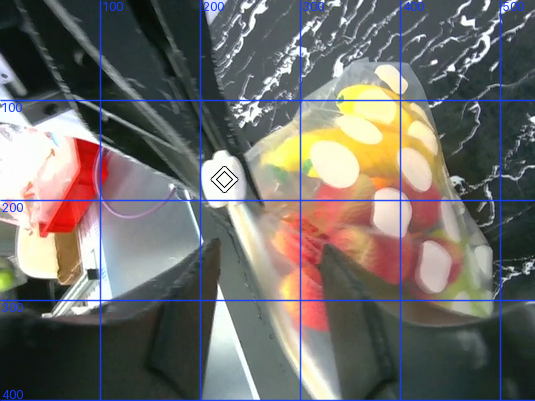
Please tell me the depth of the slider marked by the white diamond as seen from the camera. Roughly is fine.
12 cm.

